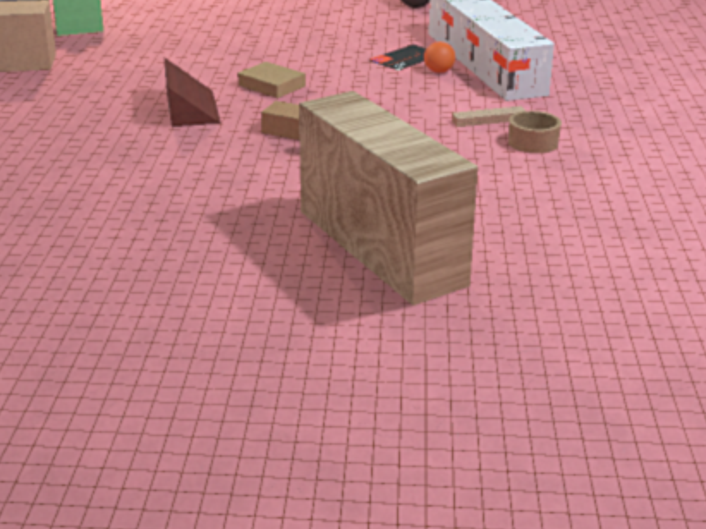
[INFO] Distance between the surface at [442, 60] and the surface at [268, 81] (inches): 8.4
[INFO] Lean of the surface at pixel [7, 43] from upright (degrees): 0
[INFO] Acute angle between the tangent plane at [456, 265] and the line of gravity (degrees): 0
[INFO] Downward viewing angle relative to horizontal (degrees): 31
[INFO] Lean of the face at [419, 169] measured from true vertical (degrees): 90
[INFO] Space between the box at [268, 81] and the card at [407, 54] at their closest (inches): 4.6
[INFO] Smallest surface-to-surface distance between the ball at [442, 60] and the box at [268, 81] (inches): 5.9
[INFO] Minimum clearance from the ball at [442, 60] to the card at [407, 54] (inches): 0.9
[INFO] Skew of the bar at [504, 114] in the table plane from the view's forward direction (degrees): 75
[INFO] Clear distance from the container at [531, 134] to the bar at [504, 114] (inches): 1.3
